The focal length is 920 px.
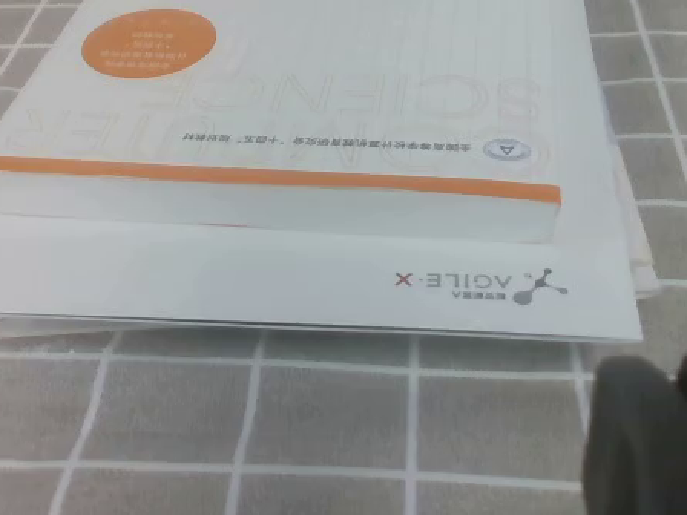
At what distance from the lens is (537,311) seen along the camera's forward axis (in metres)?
0.250

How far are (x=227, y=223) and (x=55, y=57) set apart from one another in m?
0.099

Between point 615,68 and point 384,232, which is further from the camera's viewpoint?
point 615,68

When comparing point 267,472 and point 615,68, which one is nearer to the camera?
point 267,472

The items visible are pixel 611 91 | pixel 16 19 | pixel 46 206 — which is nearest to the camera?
pixel 46 206

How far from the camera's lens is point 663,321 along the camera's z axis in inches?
10.48

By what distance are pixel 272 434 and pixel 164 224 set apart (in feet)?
0.247

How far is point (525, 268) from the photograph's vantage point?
0.260 metres

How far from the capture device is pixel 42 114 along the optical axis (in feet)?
0.967

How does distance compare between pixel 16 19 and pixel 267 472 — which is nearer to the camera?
pixel 267 472

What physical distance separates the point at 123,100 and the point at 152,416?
0.107m

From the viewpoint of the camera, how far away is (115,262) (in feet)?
0.886

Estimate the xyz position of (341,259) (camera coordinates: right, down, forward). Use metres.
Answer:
(-0.001, 0.001, 0.266)

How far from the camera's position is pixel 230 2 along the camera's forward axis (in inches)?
13.35

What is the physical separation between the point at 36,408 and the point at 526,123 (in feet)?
0.541

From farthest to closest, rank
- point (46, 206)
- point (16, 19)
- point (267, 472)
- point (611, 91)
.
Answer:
point (16, 19), point (611, 91), point (46, 206), point (267, 472)

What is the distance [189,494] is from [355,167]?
0.335ft

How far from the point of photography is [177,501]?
232 millimetres

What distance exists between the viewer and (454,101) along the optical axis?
0.949ft

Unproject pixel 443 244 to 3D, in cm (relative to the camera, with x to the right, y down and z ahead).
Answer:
(2.9, -0.4, 26.8)

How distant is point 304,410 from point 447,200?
0.071m

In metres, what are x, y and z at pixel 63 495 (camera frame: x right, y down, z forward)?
(-0.071, 0.061, 0.236)

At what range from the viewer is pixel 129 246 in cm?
27.5
